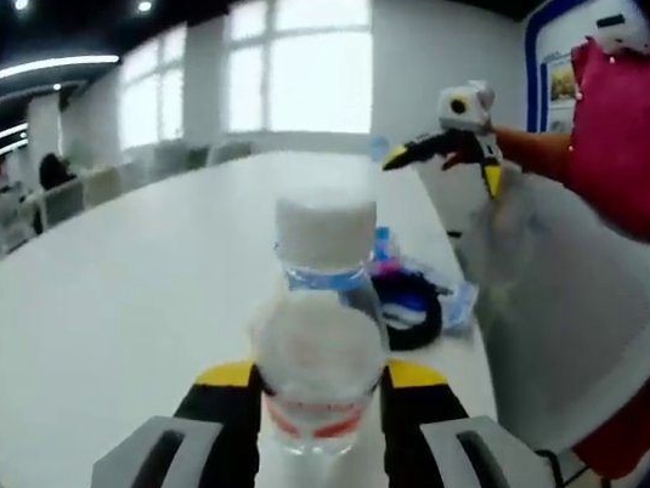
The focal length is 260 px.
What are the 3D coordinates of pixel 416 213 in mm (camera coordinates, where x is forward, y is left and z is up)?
(644, -239, 82)

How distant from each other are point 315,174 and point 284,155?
756mm

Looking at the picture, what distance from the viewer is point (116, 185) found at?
2271 mm

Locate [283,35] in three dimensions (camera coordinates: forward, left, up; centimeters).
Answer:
(208.4, 42.2, 225.9)

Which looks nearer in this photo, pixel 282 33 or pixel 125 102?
pixel 282 33

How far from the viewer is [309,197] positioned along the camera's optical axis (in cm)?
7.4

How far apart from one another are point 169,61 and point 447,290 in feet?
13.222

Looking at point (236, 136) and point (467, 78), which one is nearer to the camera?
point (467, 78)

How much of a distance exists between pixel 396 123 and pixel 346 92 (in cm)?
57.9

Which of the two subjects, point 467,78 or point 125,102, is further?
point 125,102

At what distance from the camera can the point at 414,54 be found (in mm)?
1874

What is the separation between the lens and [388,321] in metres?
0.273

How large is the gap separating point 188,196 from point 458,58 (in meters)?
2.606

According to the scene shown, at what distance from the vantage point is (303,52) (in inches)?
84.35

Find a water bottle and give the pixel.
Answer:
(321, 368)

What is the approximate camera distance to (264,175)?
1039mm

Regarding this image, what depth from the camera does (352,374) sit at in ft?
0.268

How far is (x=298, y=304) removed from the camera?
0.260 ft
